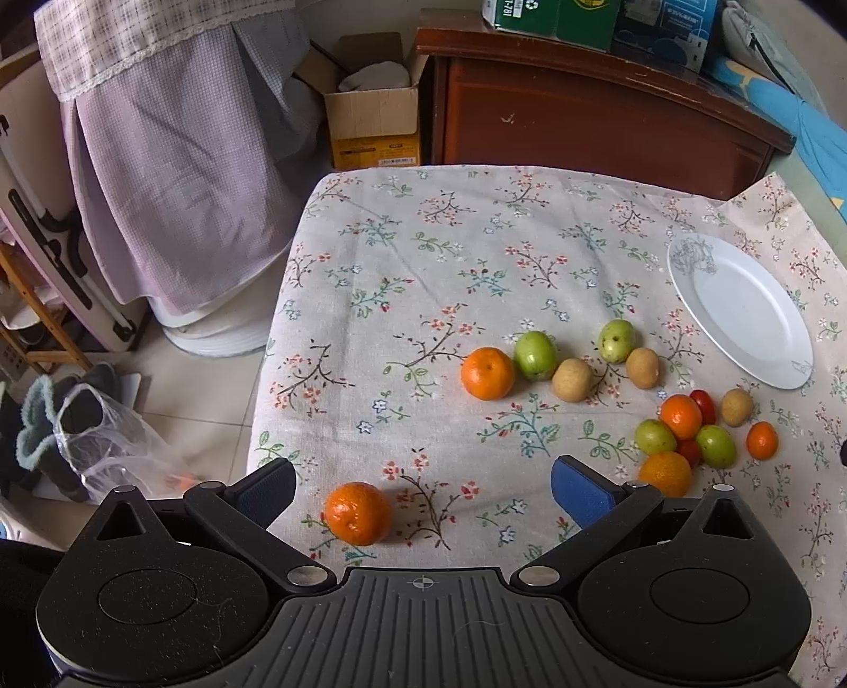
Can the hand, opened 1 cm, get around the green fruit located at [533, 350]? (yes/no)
no

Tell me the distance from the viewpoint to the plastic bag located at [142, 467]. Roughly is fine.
38 cm

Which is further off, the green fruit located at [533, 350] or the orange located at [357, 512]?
the green fruit

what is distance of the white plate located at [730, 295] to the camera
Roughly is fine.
32 cm

